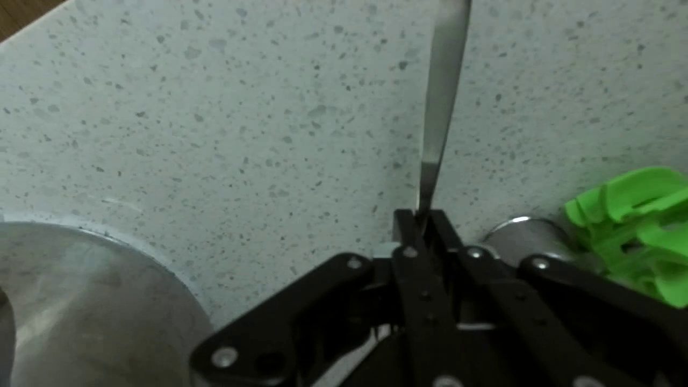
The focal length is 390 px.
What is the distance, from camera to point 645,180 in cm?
16.8

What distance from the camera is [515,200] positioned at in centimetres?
19.4

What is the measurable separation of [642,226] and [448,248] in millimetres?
87

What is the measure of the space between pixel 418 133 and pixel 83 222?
164 millimetres

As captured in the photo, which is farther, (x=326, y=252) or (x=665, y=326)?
(x=326, y=252)

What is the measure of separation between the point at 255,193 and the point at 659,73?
0.601ft

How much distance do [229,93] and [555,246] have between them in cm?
15.7

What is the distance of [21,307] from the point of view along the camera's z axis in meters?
0.138

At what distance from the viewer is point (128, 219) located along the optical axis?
189 millimetres

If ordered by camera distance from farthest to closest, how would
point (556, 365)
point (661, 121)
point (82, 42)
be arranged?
point (661, 121) > point (82, 42) > point (556, 365)

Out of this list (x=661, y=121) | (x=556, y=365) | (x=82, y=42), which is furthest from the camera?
(x=661, y=121)

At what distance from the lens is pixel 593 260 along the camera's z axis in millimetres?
181

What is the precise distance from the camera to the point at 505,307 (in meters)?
0.093

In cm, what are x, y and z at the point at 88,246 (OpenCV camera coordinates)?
(-11.3, 2.3, 17.2)

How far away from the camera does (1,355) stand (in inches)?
4.77

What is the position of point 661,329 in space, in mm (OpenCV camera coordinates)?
(74, 32, 93)

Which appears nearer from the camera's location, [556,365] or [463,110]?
[556,365]

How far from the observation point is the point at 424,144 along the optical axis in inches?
6.71

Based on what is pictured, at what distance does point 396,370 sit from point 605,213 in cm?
13.8

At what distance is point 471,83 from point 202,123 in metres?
0.114

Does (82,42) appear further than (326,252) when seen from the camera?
No

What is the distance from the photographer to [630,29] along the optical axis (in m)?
0.157

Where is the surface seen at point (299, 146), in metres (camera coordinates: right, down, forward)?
(-0.021, -0.022, 0.175)
